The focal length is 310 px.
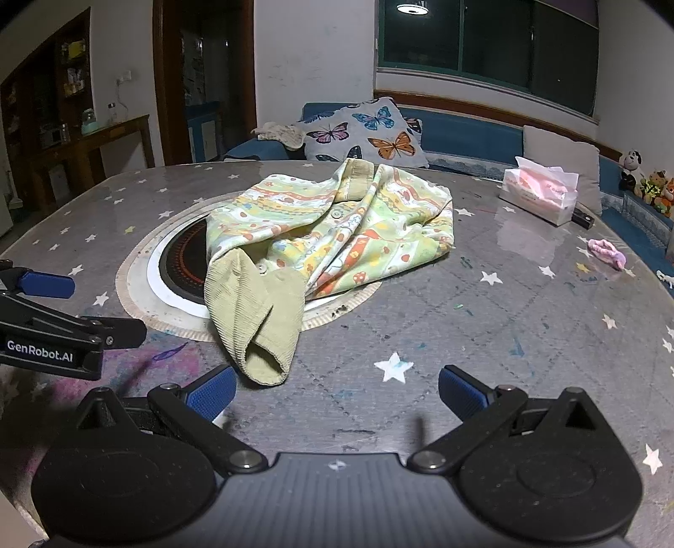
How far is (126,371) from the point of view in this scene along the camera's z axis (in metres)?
0.194

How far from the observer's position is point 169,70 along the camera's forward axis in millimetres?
1709

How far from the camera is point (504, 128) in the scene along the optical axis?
1525 millimetres

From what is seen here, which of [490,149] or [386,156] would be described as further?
[490,149]

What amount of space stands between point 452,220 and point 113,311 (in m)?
0.401

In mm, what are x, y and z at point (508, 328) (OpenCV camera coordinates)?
(145, 31, 239)

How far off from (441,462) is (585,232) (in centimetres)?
57.8

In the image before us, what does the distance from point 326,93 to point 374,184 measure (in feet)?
5.973

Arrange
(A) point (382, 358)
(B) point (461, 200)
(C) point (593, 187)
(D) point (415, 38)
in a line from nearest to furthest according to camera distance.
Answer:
(A) point (382, 358), (B) point (461, 200), (C) point (593, 187), (D) point (415, 38)

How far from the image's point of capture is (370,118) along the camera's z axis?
1482 millimetres

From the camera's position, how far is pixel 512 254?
339 mm

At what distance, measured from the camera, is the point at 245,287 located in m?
0.198

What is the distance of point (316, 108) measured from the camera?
169.0 cm

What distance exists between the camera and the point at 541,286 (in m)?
0.289

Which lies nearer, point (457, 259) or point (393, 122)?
point (457, 259)

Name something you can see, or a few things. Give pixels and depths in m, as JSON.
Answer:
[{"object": "small pink cloth", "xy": [606, 253], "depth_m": 0.338}, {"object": "butterfly cushion", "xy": [366, 135], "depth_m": 1.460}, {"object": "pink tissue box", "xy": [541, 196], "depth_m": 0.420}]

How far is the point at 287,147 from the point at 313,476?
1.633 m

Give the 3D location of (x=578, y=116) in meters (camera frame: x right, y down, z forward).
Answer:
(2.081, -1.536, 1.780)
